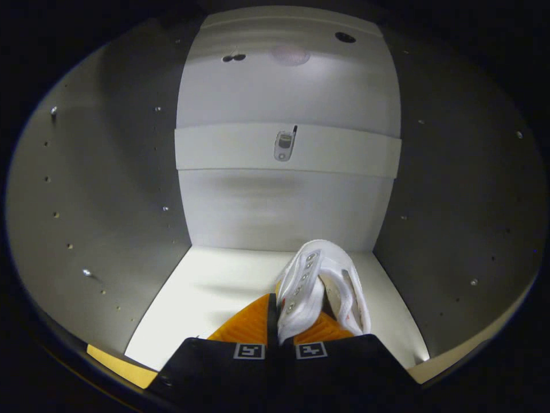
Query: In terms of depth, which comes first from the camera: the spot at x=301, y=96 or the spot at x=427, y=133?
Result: The spot at x=427, y=133
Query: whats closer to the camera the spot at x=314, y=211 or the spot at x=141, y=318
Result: The spot at x=141, y=318
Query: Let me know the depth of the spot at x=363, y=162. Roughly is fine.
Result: 246 millimetres
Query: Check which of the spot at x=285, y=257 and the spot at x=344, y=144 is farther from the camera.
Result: The spot at x=285, y=257
